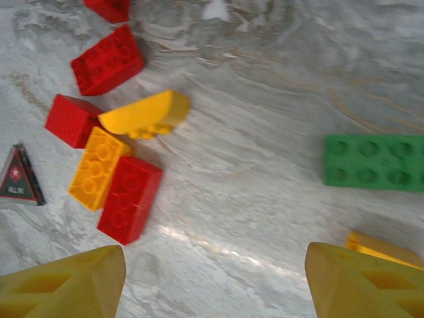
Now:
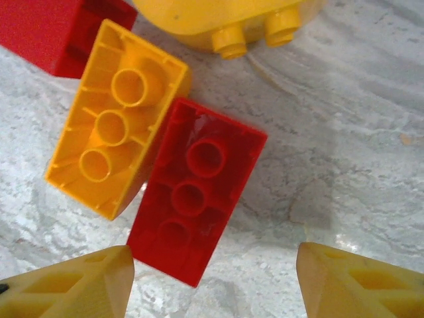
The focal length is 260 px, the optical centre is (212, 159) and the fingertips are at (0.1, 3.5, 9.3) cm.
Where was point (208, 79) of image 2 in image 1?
[141, 148]
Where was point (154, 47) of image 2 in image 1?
[112, 137]
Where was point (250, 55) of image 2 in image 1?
[158, 137]
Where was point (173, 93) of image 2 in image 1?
[117, 155]
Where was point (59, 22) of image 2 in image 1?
[78, 124]
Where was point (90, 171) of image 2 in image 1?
[86, 189]
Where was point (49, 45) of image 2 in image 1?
[74, 136]
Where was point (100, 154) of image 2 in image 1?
[91, 180]
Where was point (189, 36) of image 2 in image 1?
[119, 134]
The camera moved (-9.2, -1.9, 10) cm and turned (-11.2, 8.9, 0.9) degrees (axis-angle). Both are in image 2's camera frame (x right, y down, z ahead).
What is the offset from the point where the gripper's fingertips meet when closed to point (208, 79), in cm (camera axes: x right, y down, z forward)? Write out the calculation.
Same point in image 1: (141, 148)
Lens distortion: small
Without the rotation = (141, 148) rotated by (11.2, -8.9, -0.9) degrees = (92, 95)
Disparity in x = 92 - 208 = -116 px
Pixels from centre = 92 - 212 = -120 px
Depth = (focal length × move right - pixels from centre × move ahead) / disparity = (260 × (-9.2) - (-120) × 10) / (-116) = (-2392 - (-1200)) / (-116) = -1192 / (-116) = 10.3 cm
Right of the camera = (x - centre x) × depth / focal length = (208 - 212) × 10.3 / 260 = -0.2 cm
Down from the camera = (y - centre y) × depth / focal length = (79 - 159) × 10.3 / 260 = -3.2 cm
From the fingertips = (right, down, depth) - fingertips = (-0.2, -3.2, 10.3) - (0.1, 3.5, 9.3) = (-0.3, -6.7, 1.0) cm
Between the fingers? no
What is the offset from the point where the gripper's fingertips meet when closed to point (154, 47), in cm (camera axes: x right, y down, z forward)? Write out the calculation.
Same point in image 1: (112, 137)
Lens distortion: small
Without the rotation = (112, 137) rotated by (11.2, -8.9, -0.9) degrees = (56, 82)
Disparity in x = 56 - 154 = -98 px
Pixels from centre = 56 - 212 = -156 px
Depth = (focal length × move right - pixels from centre × move ahead) / disparity = (260 × (-9.2) - (-156) × 10) / (-98) = (-2392 - (-1560)) / (-98) = -832 / (-98) = 8.5 cm
Right of the camera = (x - centre x) × depth / focal length = (154 - 212) × 8.5 / 260 = -1.9 cm
Down from the camera = (y - centre y) × depth / focal length = (47 - 159) × 8.5 / 260 = -3.7 cm
From the fingertips = (right, down, depth) - fingertips = (-1.9, -3.7, 8.5) - (0.1, 3.5, 9.3) = (-2.0, -7.2, -0.8) cm
Between the fingers? no
